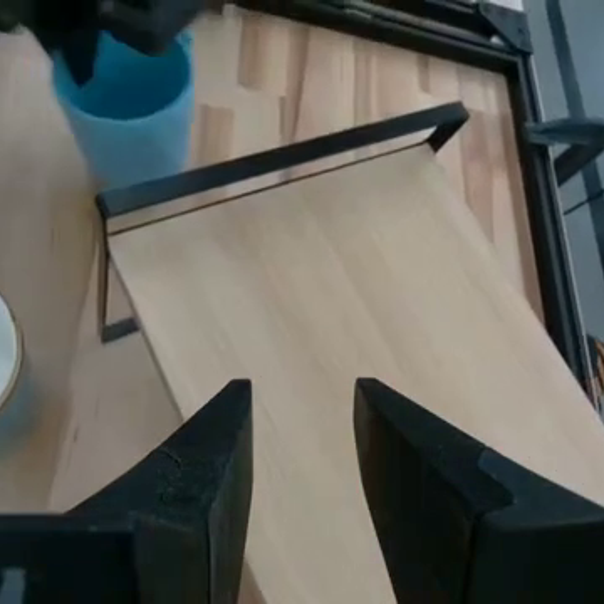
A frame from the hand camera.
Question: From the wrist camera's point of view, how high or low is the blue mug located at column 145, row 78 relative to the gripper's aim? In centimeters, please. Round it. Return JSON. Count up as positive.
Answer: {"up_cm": 7}

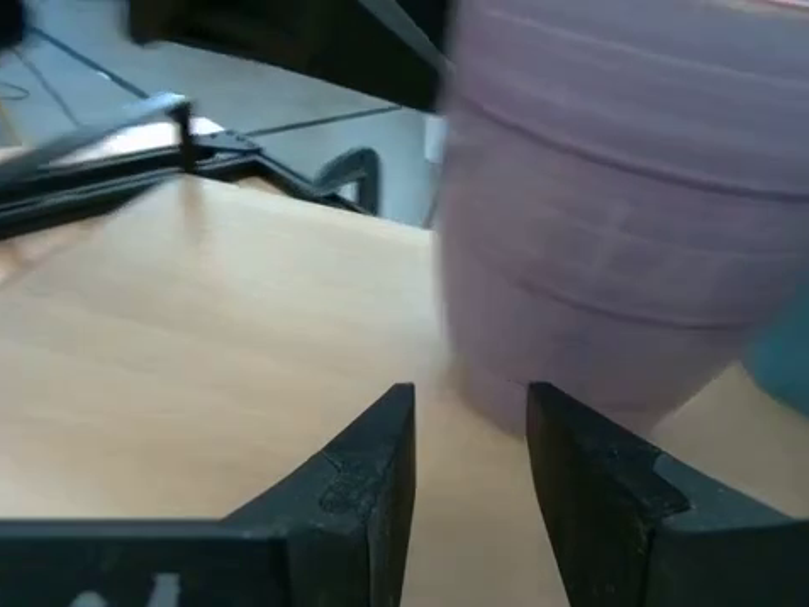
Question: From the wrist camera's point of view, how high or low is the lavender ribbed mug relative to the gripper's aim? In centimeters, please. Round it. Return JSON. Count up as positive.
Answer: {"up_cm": 5}

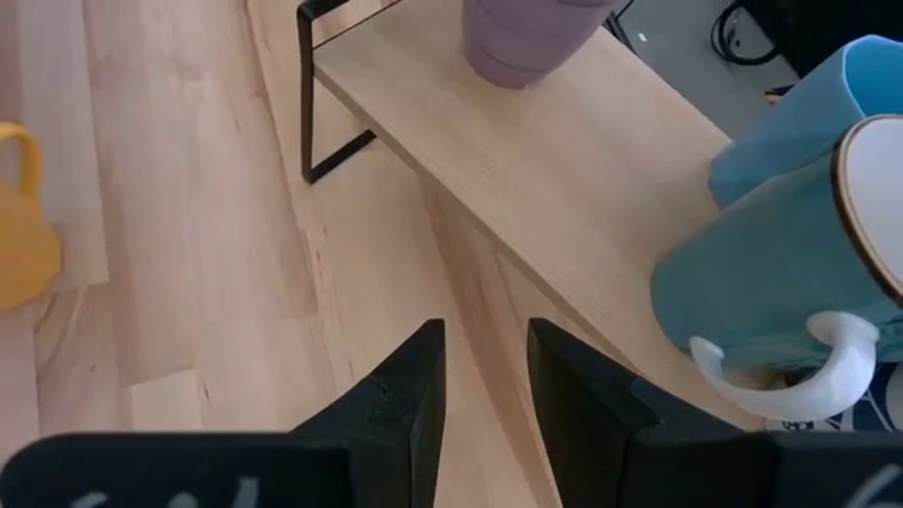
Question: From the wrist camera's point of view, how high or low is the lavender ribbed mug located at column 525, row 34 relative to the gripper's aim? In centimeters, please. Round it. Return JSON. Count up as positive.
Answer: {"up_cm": 8}

